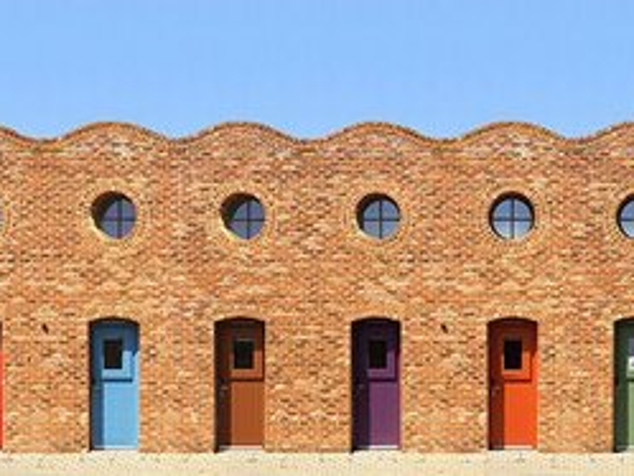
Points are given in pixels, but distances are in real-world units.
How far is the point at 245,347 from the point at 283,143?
102 inches

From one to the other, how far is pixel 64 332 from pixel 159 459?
1958 millimetres

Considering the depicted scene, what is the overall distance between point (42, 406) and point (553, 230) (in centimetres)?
665

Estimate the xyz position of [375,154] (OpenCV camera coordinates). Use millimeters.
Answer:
(717, -1027, 18416)

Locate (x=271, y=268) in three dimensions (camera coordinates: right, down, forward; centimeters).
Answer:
(-54, 37, 1863)

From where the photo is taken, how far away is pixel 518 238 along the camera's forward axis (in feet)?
59.9

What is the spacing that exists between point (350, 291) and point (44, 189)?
392 cm

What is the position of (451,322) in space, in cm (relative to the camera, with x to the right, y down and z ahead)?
(164, 103, 1825)

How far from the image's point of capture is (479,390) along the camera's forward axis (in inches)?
719

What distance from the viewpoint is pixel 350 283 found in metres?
18.5

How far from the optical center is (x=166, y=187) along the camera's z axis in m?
18.9

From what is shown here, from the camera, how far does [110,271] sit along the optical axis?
19.0m

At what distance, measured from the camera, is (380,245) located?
60.2 ft

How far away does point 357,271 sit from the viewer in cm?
1844

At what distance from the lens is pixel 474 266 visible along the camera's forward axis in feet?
59.6

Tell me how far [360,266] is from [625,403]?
3.68 meters

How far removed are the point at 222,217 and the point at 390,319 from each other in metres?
2.41

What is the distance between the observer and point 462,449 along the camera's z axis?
60.3 ft
